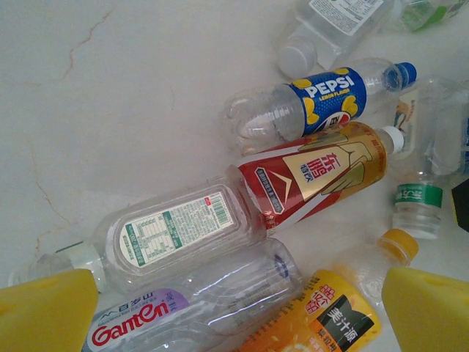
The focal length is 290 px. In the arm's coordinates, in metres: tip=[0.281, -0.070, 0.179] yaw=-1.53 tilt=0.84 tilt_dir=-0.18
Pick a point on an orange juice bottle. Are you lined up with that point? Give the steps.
Orange juice bottle: at (338, 314)
Where the gripper would land if it went straight down: (199, 285)
Gap right in the picture ≈ 0.097 m
Gap up in the picture ≈ -0.021 m
Picture right, in the arm's axes = (cos(yaw), sin(yaw)) = (cos(-1.53), sin(-1.53)) = (0.041, -0.999)
Picture up, in the arm's axes = (-sin(yaw), cos(yaw)) = (0.999, 0.041)
Move = gap right × picture right + gap up × picture up = 0.097 × (0.041, -0.999) + (-0.021) × (0.999, 0.041) = (-0.017, -0.098) m
Goal = tip + move = (0.281, -0.070) + (-0.017, -0.098) = (0.264, -0.168) m
Length of the move = √((-0.017)² + (-0.098)²) = 0.099 m
Lined up (within 0.02 m)? 0.099 ≥ 0.02, so no
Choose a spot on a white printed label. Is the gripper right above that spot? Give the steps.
White printed label: at (406, 110)
Where the gripper would land if it went straight down: (199, 285)
Gap right in the picture ≈ 0.213 m
Gap up in the picture ≈ 0.171 m
Picture right, in the arm's axes = (cos(yaw), sin(yaw)) = (cos(-1.53), sin(-1.53)) = (0.041, -0.999)
Picture up, in the arm's axes = (-sin(yaw), cos(yaw)) = (0.999, 0.041)
Move = gap right × picture right + gap up × picture up = 0.213 × (0.041, -0.999) + 0.171 × (0.999, 0.041) = (0.180, -0.206) m
Goal = tip + move = (0.281, -0.070) + (0.180, -0.206) = (0.461, -0.276) m
Length of the move = √(0.180² + (-0.206)²) = 0.274 m
Lined up (within 0.02 m)? 0.274 ≥ 0.02, so no
